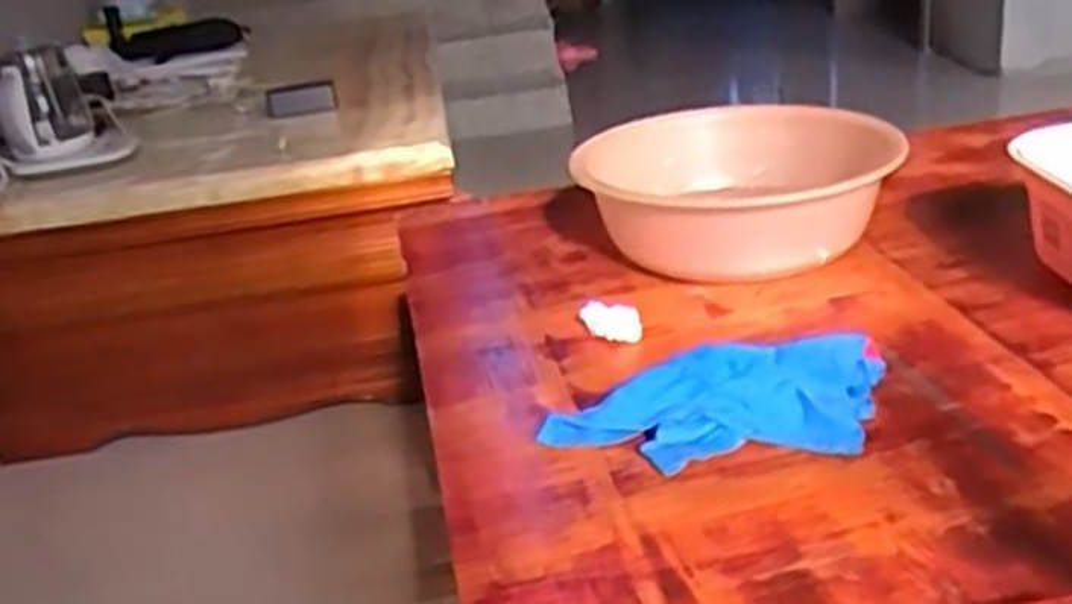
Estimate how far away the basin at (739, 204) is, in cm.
111.8
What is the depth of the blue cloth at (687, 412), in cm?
81.8
